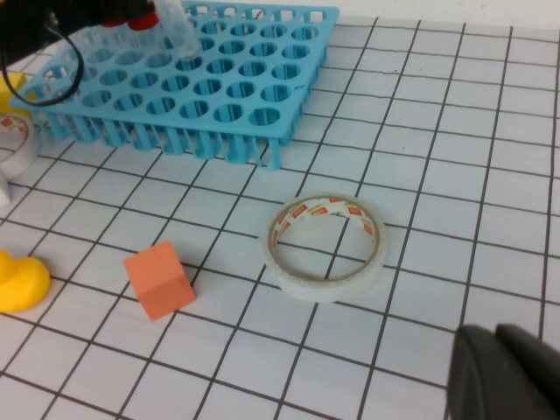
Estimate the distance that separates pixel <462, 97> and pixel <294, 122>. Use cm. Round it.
17
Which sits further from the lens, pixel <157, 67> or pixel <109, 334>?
pixel <157, 67>
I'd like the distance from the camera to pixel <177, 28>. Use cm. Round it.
50
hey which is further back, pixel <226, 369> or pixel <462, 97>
pixel <462, 97>
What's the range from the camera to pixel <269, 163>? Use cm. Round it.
47
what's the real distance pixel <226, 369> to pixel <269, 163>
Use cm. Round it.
19
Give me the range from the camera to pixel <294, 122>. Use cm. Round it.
50
